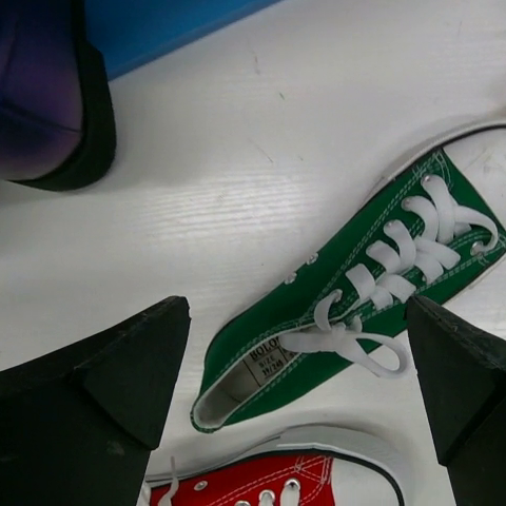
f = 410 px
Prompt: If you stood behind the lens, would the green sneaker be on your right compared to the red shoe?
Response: yes

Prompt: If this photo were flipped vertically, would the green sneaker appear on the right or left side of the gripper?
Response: right

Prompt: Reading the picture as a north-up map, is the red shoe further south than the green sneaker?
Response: yes

